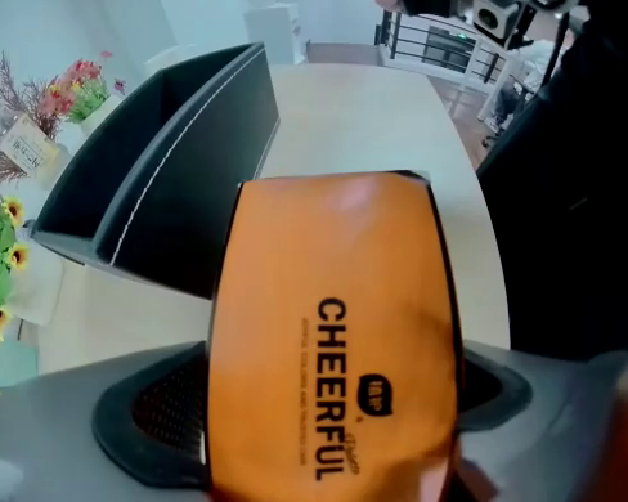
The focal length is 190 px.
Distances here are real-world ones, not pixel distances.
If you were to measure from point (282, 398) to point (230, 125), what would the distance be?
157 millimetres

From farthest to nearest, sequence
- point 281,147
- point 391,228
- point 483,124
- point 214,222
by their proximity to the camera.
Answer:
point 483,124
point 281,147
point 214,222
point 391,228

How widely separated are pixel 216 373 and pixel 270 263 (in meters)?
0.05

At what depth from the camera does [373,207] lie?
93 millimetres

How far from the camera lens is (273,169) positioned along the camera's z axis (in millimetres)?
175

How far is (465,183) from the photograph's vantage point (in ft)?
0.51

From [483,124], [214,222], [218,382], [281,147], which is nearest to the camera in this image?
[218,382]

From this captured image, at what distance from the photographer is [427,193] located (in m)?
0.10

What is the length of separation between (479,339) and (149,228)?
20.5cm

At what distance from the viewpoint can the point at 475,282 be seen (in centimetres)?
12.0

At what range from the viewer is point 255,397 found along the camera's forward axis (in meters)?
0.06

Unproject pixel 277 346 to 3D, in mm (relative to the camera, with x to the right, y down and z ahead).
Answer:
(-15, 37, 71)

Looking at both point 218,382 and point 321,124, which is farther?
point 321,124

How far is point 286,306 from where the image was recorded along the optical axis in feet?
0.25

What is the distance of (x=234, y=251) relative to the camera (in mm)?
91

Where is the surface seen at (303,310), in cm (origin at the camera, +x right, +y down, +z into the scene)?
(-0.5, 2.4, 7.6)

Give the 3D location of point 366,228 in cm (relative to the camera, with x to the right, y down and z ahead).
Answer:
(2.5, -1.1, 8.9)

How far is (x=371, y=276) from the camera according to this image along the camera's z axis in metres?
0.08

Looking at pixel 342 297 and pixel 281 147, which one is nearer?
pixel 342 297

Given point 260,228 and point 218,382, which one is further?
point 260,228

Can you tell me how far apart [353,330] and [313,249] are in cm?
3.9

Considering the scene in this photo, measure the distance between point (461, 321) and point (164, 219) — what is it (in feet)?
0.62

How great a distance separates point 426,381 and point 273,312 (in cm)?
6.8
